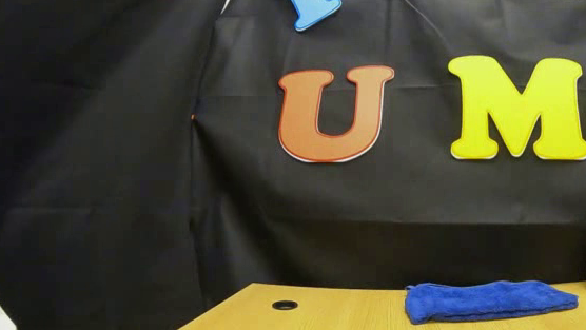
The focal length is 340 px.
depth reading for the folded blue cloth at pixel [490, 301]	48 cm
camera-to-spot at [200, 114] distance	96 cm
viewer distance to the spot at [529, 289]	50 cm
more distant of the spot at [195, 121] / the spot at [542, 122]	the spot at [195, 121]
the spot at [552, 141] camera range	59 cm
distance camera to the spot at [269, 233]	83 cm
